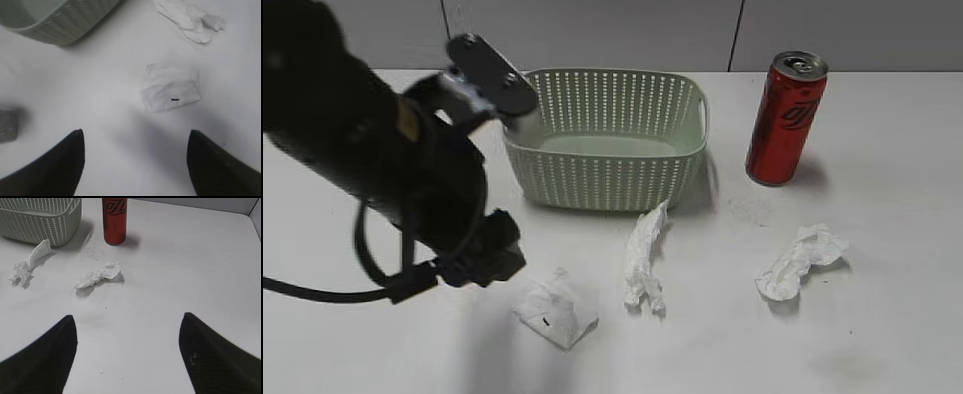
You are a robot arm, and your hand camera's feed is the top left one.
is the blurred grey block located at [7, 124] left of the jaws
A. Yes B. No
A. Yes
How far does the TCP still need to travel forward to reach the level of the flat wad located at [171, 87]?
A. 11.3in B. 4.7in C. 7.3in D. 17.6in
B. 4.7in
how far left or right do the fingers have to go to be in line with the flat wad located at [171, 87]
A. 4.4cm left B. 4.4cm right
B. 4.4cm right
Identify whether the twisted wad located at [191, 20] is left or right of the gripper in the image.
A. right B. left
A. right
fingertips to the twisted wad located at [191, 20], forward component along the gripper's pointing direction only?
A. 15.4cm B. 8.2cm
A. 15.4cm
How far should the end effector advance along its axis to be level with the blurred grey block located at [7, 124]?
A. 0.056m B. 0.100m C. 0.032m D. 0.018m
B. 0.100m
